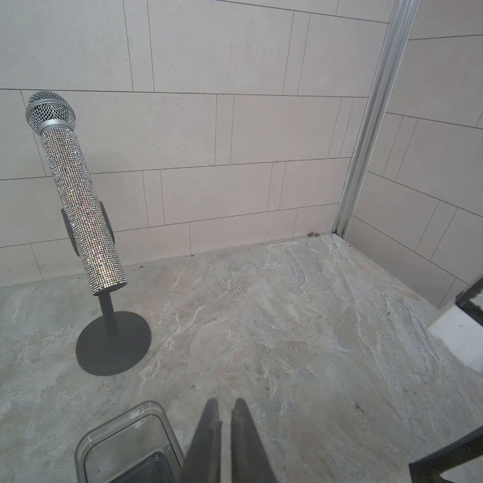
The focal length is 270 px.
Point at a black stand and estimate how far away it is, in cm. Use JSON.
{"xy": [115, 341], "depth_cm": 41.3}
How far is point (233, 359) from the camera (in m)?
0.42
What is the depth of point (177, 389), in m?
0.37
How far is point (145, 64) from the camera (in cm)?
45.0
